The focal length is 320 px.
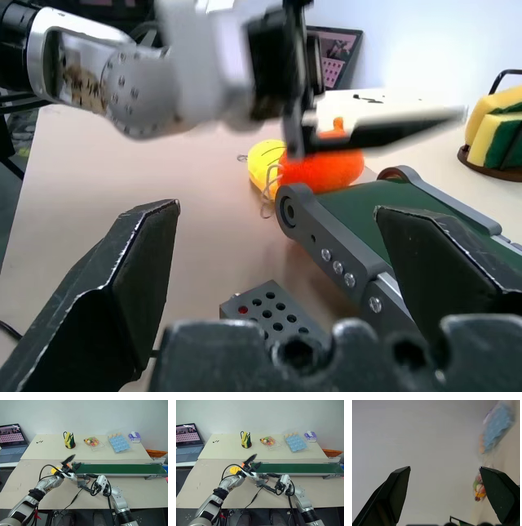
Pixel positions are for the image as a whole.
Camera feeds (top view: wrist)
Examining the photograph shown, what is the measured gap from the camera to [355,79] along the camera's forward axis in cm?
89.5

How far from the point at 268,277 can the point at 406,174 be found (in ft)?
0.46

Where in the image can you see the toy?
[323, 167]

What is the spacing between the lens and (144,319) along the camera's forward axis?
70 mm

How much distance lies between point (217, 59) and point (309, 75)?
2.65 inches

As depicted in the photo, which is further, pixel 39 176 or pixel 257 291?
pixel 39 176

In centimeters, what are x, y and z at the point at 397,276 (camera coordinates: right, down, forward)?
(4.1, 2.4, 9.3)

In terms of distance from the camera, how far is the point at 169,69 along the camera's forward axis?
17.7 cm

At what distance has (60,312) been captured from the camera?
0.06 m

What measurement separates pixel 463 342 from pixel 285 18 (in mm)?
134

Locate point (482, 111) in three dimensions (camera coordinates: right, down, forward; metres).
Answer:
(0.302, -0.113, 0.426)

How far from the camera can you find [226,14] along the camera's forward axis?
0.392ft

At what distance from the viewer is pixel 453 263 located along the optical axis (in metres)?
0.07

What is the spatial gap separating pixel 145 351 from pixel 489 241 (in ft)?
0.71

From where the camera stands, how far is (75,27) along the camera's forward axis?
0.682 feet

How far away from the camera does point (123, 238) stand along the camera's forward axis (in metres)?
0.07

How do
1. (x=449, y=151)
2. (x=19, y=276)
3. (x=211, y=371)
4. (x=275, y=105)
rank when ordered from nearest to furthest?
(x=211, y=371) < (x=275, y=105) < (x=19, y=276) < (x=449, y=151)

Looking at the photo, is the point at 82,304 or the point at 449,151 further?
the point at 449,151
